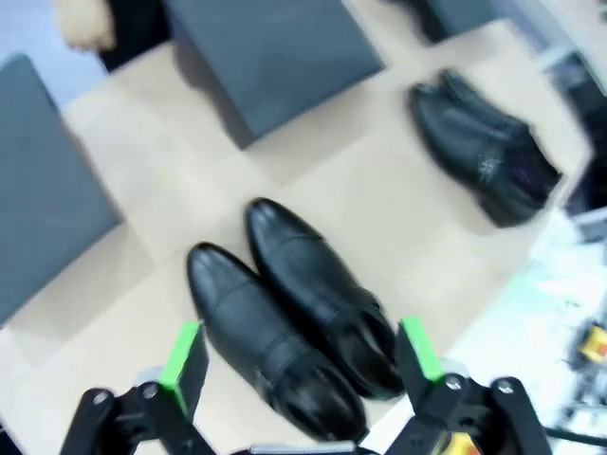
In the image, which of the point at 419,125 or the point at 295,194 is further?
the point at 419,125

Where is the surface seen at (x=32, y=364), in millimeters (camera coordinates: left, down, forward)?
(327, 159, 301)

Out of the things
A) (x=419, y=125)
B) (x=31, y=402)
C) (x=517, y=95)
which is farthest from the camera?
(x=517, y=95)

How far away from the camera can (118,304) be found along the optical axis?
34.7cm

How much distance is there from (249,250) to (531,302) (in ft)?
2.144

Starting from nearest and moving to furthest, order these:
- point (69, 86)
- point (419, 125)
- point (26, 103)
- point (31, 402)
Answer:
point (26, 103)
point (31, 402)
point (419, 125)
point (69, 86)

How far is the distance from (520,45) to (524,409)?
869mm

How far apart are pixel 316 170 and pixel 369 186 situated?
7.5cm

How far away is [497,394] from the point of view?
8.9cm

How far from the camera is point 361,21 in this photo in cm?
50.4

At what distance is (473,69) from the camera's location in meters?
0.549

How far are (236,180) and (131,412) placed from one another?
0.340 meters

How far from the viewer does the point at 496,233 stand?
19.25 inches

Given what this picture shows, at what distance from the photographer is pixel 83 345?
1.070 feet

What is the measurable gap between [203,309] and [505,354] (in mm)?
627

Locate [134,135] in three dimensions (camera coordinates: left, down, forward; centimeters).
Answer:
(21.3, -12.3, 38.6)

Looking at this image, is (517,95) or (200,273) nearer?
(200,273)

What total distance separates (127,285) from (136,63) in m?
0.306

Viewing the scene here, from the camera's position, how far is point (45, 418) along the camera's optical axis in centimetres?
29.0

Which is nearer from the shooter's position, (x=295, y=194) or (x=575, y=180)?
(x=295, y=194)

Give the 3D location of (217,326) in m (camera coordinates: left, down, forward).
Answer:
(0.087, 0.096, 0.335)

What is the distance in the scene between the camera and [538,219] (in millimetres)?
522

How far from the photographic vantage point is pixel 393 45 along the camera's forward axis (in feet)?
1.666
